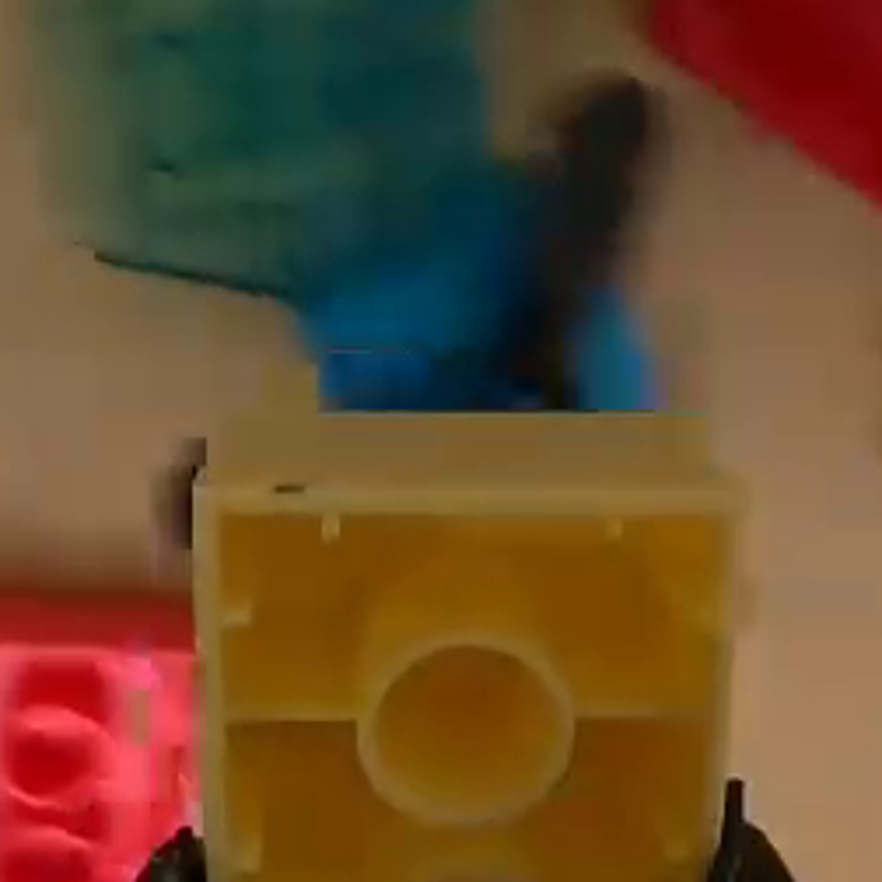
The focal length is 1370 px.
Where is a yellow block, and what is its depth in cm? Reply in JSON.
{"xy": [463, 796], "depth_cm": 8.2}
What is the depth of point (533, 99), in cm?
14.7
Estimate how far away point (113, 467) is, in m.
0.153
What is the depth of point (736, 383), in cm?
16.0
